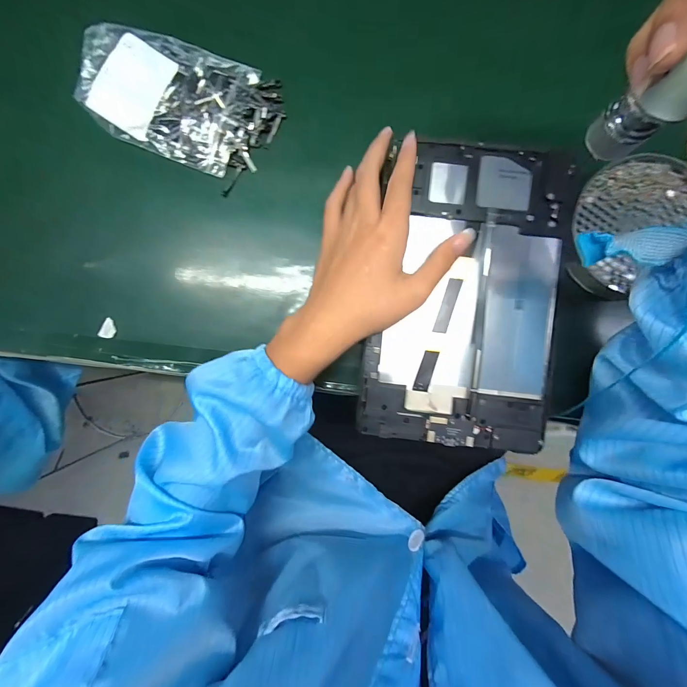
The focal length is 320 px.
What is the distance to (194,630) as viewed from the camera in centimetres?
20.1

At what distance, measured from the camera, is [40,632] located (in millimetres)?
190

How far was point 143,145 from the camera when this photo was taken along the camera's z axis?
279 millimetres

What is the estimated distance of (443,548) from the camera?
10.96 inches

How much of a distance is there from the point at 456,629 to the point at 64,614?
0.242m

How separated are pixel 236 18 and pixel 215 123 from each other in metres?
0.198

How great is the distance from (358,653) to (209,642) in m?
0.094

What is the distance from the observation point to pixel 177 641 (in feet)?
0.639

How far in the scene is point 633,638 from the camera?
7.97 inches

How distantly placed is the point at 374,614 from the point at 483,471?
0.948 feet

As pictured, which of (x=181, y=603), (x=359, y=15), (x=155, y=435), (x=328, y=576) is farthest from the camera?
(x=359, y=15)

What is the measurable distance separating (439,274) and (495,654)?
0.242 m

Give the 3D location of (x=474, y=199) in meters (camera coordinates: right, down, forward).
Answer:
(0.105, -0.116, 0.256)

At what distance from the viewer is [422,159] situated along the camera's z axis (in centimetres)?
25.7

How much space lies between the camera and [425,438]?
25.9 cm

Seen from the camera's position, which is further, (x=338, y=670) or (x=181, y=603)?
(x=181, y=603)

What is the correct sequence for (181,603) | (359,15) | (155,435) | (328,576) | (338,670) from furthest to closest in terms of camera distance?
(359,15)
(155,435)
(328,576)
(181,603)
(338,670)

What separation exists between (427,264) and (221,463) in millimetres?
208

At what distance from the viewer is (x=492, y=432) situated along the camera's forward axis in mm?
258

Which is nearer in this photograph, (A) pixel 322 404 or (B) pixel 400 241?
(B) pixel 400 241

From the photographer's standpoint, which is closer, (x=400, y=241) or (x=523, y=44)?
(x=400, y=241)

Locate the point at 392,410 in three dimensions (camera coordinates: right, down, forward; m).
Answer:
(0.040, 0.055, 0.260)

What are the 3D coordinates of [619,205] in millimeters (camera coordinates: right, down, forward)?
(233, -116, 268)
